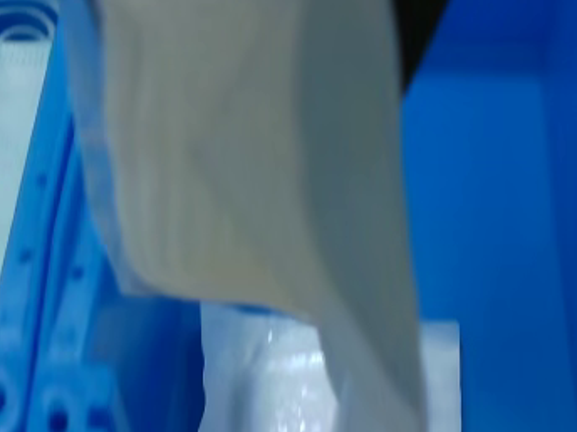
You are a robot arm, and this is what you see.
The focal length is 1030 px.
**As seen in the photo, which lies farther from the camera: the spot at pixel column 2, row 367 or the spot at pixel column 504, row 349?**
spot at pixel column 504, row 349

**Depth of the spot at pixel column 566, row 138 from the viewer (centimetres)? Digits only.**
35.4

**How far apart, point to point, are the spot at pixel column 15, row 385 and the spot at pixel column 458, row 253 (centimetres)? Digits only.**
18.7

